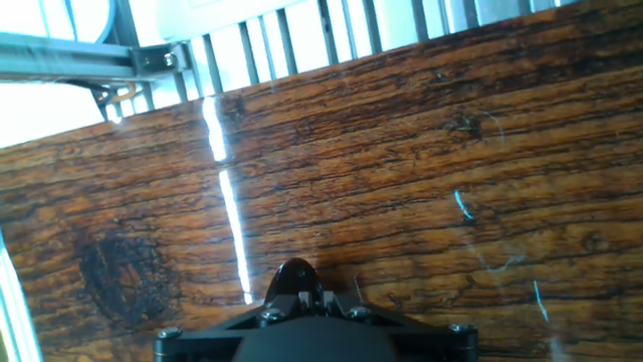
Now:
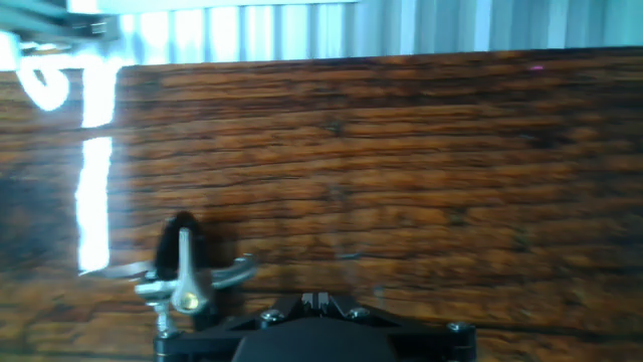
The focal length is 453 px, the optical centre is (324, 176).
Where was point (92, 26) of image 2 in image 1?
[164, 58]
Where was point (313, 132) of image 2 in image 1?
[441, 136]
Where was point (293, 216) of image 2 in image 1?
[432, 251]
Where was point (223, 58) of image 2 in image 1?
[312, 66]
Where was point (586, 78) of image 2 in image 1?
out of view
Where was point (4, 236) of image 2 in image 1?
[120, 299]
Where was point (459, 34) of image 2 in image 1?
out of view
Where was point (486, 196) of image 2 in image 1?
out of view
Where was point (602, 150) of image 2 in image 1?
out of view
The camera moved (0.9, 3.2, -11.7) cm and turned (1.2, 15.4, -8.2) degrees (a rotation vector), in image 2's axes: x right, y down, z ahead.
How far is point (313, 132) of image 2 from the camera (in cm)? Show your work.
Same point in image 1: (441, 136)
Lens distortion: small
With the camera's turn undone = (441, 136) rotated by (-1.2, -15.4, 8.2) degrees = (321, 155)
Shift in y = 155 - 132 = 23 px
Pixels from centre = 155 - 176 = -21 px
Depth = (focal length * move down - pixels from centre * move ahead) / shift = (453 * 3.2 - (-21) * (-11.7)) / 23 = (1449.6 - 245.7) / 23 = 1203.9 / 23 = 52.3 cm
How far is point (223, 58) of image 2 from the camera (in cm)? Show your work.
Same point in image 1: (312, 66)
Lens distortion: small
With the camera's turn undone = (312, 66) rotated by (-1.2, -15.4, 8.2) degrees = (203, 62)
Shift in x = 203 - 223 = -20 px
Pixels from centre = 203 - 324 = -121 px
Depth = (focal length * move right - pixels from centre * move ahead) / shift = (453 * 0.9 - (-121) * (-11.7)) / (-20) = (407.7 - 1415.7) / (-20) = -1008 / (-20) = 50.4 cm
